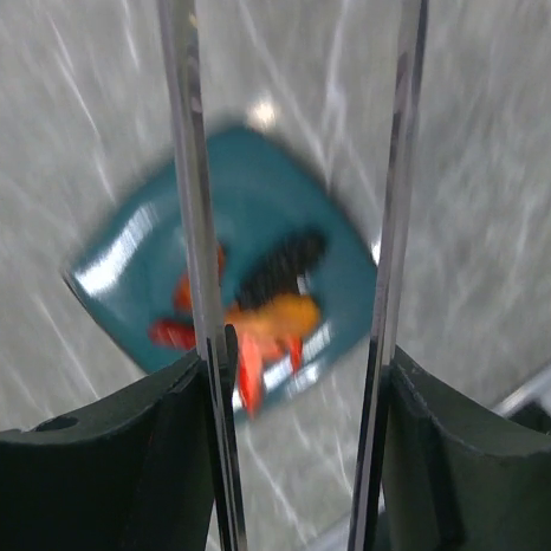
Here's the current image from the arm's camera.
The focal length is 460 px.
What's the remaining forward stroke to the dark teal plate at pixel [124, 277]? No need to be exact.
I'd say 13 cm.

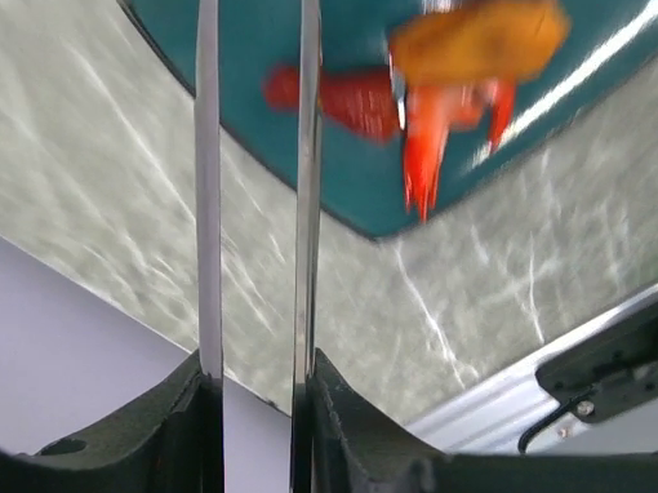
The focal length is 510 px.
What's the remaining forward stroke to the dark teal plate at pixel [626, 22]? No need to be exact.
I'd say 13 cm.

